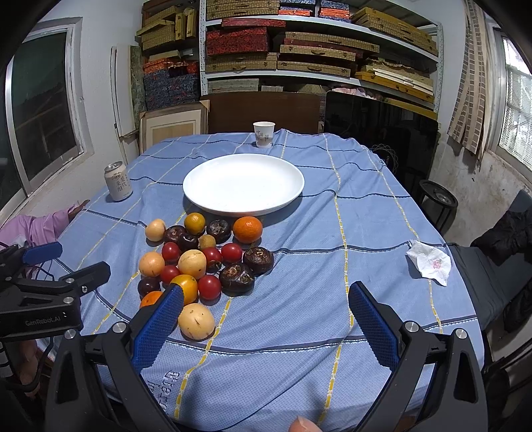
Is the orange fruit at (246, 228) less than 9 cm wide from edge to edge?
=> yes
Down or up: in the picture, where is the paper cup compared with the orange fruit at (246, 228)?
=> up
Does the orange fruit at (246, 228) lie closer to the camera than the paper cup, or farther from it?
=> closer
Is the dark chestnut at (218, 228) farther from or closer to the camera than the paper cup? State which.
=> closer
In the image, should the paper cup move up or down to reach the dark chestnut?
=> down
